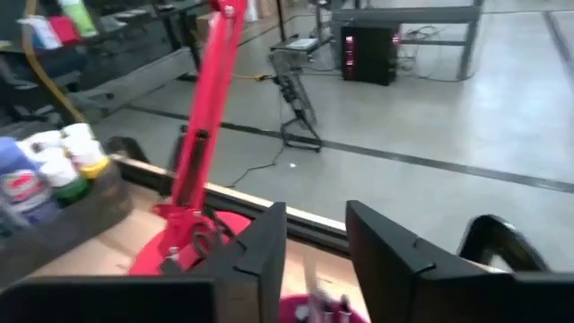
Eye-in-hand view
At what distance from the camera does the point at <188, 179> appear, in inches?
10.1 inches
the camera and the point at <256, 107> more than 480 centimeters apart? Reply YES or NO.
NO
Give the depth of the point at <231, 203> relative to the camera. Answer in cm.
36.8 centimeters
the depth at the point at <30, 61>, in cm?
165.7 centimeters
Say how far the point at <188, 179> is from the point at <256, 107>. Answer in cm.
232.4 centimeters
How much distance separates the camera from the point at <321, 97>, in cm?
250.8 centimeters
